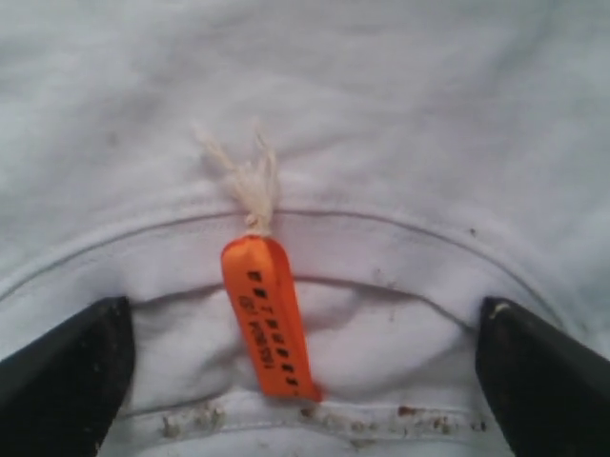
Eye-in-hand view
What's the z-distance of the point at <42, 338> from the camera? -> The point at <42, 338> sits 9.3 centimetres from the camera.
